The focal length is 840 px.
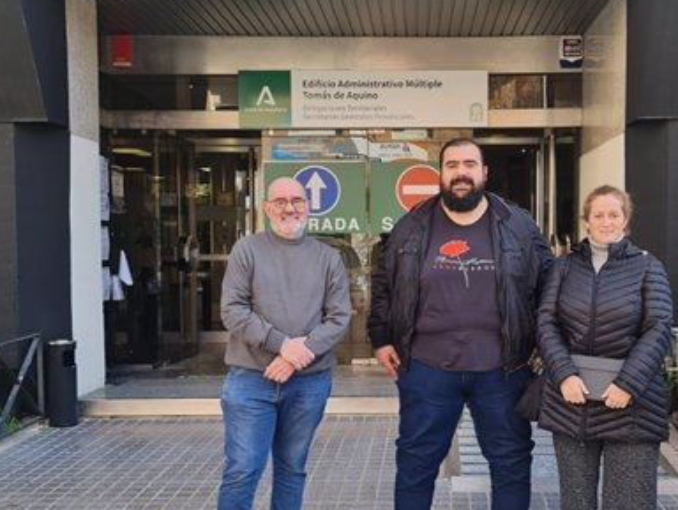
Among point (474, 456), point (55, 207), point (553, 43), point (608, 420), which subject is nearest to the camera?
point (608, 420)

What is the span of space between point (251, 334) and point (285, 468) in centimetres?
70

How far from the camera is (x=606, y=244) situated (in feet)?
11.5

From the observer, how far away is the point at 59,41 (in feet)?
24.1

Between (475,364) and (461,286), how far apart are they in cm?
35

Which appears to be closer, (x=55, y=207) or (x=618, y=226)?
(x=618, y=226)

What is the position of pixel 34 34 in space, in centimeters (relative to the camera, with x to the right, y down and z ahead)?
(-236, -172, 686)

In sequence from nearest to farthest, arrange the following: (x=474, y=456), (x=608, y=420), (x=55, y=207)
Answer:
(x=608, y=420) → (x=474, y=456) → (x=55, y=207)

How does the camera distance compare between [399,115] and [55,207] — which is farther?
[399,115]

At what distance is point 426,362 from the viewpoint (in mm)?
3774

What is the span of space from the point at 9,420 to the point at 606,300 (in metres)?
5.41

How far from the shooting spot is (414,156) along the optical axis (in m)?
9.15

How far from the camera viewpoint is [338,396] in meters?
7.39

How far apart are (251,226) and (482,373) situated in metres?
6.58

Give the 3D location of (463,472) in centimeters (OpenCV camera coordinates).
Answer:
(79, 138, 524)

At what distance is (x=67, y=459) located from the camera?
20.1ft

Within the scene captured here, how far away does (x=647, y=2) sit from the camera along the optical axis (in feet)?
20.7

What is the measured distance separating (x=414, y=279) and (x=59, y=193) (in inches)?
186

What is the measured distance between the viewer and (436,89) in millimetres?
9045

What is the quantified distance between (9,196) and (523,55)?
209 inches

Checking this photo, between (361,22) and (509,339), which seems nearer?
(509,339)

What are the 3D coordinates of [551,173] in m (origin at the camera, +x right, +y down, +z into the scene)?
(2.39, -0.91, 9.27)

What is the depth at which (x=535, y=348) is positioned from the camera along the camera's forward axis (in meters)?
3.77
